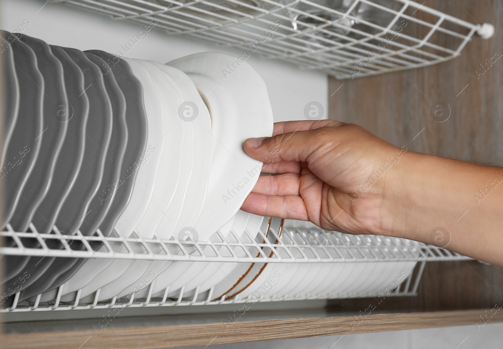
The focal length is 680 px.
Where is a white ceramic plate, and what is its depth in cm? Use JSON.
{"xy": [140, 182], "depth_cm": 71.6}
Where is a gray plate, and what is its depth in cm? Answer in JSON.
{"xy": [89, 160], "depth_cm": 68.3}
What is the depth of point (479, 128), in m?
1.065
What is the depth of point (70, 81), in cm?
69.9
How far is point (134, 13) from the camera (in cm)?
89.6
